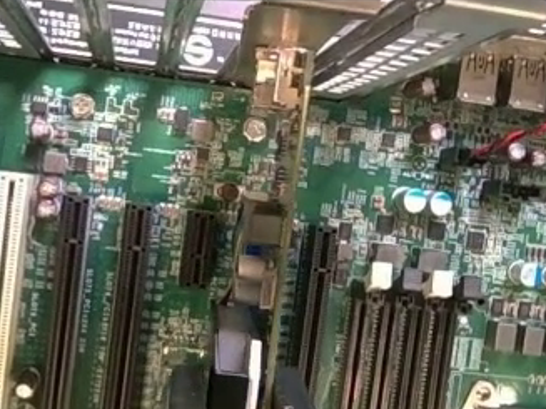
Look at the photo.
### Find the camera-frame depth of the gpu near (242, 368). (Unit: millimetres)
I'd say 144 millimetres.

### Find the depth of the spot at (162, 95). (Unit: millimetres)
I'd say 219 millimetres.

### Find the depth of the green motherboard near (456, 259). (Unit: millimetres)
I'd say 241 millimetres.

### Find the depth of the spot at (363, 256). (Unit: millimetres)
I'd say 233 millimetres.

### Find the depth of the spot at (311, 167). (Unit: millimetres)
I'd say 229 millimetres.

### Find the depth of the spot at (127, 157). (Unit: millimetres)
I'd say 216 millimetres.

